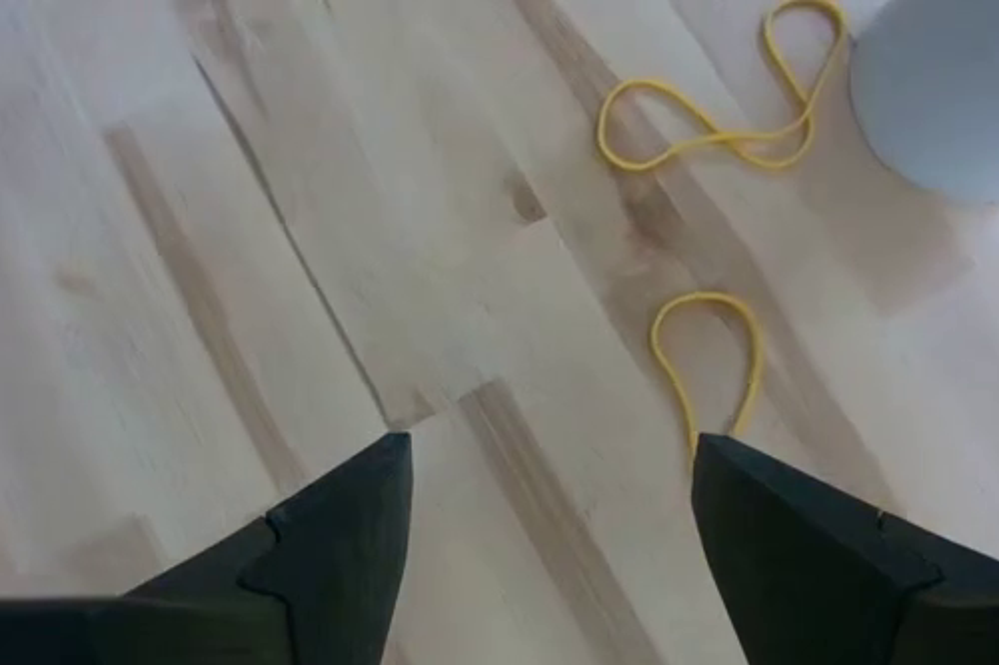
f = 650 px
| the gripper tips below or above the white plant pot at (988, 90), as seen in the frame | below |
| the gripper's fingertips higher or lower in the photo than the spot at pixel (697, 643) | higher |
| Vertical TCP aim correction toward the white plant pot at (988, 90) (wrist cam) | up |
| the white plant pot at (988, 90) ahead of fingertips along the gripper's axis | 11.5 centimetres |
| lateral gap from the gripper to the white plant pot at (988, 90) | 13.5 centimetres to the right |
